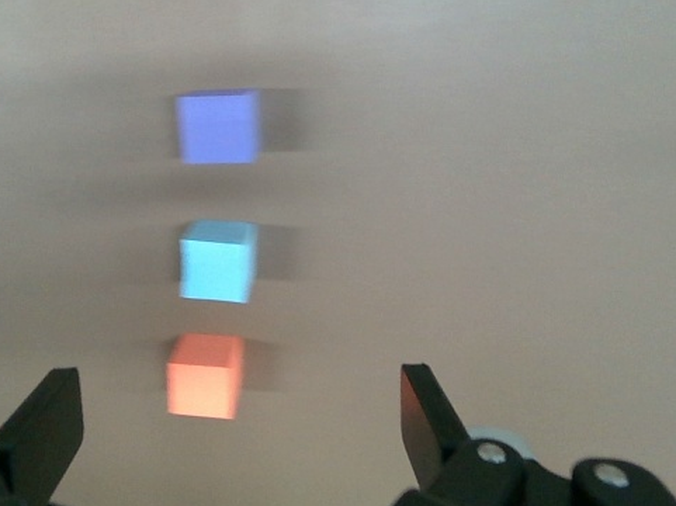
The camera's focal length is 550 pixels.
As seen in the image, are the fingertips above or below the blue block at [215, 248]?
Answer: below
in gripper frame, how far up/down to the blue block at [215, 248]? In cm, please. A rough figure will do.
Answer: down: 5
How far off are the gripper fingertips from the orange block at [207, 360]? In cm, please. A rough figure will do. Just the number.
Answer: 42
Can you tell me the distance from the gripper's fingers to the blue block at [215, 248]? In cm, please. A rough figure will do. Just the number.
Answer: 35
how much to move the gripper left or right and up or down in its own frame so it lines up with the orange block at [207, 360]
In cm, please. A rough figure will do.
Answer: left: 6, then down: 17
